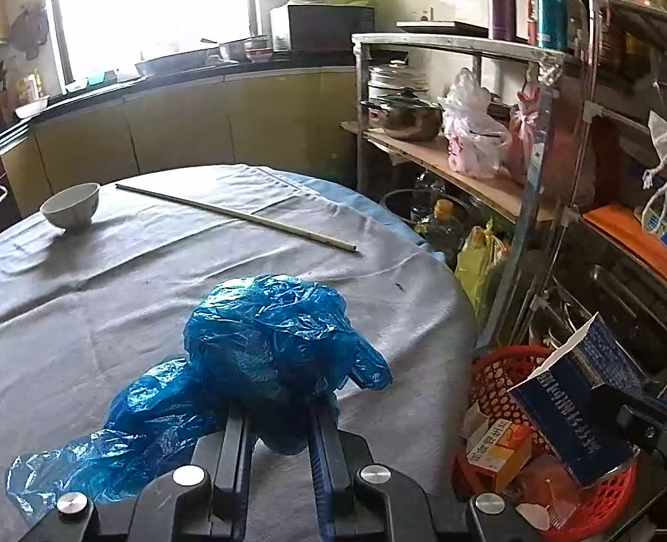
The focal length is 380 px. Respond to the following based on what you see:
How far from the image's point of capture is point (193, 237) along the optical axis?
19.78 inches

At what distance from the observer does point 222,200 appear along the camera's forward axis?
60.2 cm

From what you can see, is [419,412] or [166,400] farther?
[419,412]

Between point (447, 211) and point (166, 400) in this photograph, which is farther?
point (447, 211)

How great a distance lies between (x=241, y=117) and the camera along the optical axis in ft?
4.904

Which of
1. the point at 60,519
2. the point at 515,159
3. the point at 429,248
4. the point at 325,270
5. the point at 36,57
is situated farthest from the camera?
the point at 36,57

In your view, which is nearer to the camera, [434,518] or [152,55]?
[434,518]

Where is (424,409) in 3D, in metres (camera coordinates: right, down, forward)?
(0.074, 0.106, 0.278)

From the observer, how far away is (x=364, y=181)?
119.6 centimetres

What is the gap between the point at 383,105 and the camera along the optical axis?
0.977 m

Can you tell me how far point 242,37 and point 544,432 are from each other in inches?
90.31

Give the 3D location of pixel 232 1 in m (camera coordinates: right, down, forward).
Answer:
(-0.498, -1.563, 1.709)

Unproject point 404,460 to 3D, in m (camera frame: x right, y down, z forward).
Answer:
(0.055, 0.132, 0.242)

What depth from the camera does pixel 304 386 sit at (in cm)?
10.9

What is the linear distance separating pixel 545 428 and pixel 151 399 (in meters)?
0.177

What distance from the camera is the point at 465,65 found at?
1235 mm

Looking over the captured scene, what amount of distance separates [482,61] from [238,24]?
141.7cm

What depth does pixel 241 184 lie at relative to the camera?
0.656 metres

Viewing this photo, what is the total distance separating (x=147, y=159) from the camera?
4.683 ft

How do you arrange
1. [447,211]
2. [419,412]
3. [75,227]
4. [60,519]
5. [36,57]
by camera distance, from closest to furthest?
[60,519] → [419,412] → [75,227] → [447,211] → [36,57]

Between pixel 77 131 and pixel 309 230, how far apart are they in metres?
1.369

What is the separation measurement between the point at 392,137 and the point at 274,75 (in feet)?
2.484

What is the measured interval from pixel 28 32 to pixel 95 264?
1950 mm
